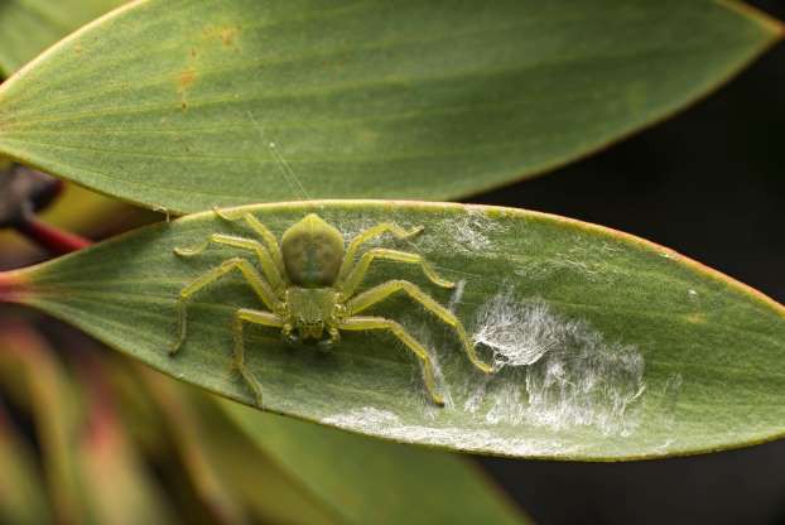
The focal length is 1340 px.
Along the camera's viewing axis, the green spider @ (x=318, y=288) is 11.6 centimeters out.
